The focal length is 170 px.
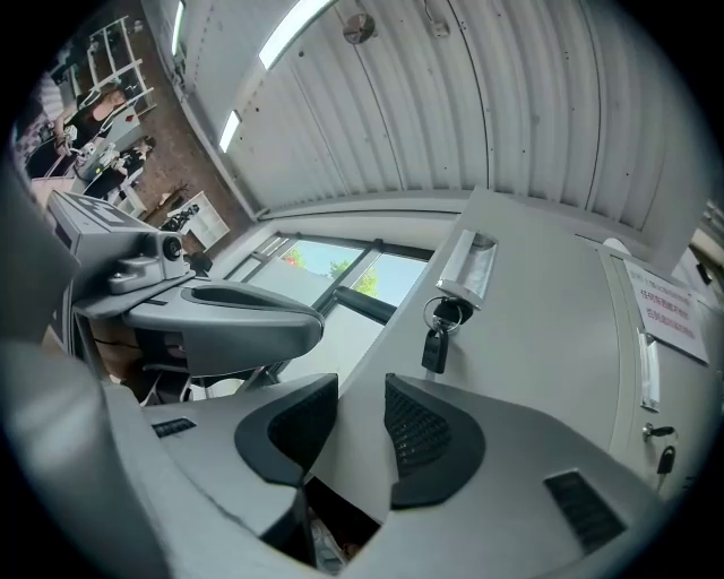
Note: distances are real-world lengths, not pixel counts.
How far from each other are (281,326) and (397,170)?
5.278 ft

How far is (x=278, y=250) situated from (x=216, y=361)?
9.155 ft

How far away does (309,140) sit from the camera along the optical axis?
148.5 cm

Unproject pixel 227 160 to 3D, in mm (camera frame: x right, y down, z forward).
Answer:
(-2883, -2776, 2561)

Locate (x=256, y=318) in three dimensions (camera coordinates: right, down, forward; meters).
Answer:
(-0.053, 0.015, 0.077)

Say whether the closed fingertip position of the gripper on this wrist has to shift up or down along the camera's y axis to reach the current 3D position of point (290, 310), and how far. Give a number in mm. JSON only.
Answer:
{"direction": "up", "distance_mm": 40}

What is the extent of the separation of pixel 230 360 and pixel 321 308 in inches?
48.91

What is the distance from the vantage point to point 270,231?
3.093 m

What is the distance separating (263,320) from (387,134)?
159.2 centimetres

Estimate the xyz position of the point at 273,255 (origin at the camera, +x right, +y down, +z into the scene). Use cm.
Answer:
(-138.8, -53.3, 245.6)

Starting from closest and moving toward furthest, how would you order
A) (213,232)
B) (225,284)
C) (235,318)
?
(235,318) → (225,284) → (213,232)

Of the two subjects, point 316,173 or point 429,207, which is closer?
point 429,207

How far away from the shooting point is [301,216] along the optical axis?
2349 millimetres

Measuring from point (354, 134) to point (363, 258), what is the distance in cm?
113.7

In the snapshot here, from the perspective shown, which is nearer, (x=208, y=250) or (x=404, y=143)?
(x=404, y=143)

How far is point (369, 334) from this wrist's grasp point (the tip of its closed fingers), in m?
0.963

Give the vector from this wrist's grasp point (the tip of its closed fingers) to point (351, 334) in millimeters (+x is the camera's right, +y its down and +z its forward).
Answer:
(-65, 241, 984)

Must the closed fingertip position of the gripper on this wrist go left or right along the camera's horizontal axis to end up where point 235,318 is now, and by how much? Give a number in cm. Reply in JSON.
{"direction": "left", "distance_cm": 5.3}

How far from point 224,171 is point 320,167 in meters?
2.764

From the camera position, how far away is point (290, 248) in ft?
8.375

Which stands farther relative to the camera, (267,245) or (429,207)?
(267,245)

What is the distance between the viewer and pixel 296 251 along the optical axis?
2.379 m

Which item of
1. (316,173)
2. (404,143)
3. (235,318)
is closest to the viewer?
(235,318)

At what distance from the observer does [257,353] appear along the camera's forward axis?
0.075 m

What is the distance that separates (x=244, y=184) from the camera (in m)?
3.061

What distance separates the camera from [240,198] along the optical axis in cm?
306.2

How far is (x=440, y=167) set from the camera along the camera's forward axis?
106.8 centimetres
